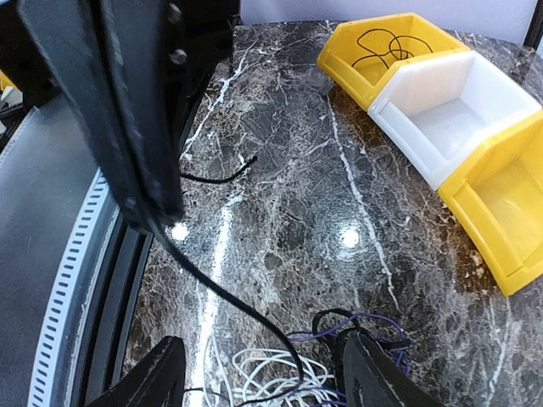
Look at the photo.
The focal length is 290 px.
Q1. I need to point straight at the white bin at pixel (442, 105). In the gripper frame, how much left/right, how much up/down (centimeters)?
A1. Right by 24.0 cm, up by 6.6 cm

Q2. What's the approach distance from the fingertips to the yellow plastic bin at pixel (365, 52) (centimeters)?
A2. Around 36.3 cm

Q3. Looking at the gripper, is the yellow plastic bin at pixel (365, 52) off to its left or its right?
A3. Right

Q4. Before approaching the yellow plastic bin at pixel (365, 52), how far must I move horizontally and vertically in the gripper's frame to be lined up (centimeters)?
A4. Right by 14.6 cm, up by 12.7 cm

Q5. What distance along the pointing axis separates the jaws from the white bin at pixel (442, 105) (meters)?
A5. Around 0.292 m

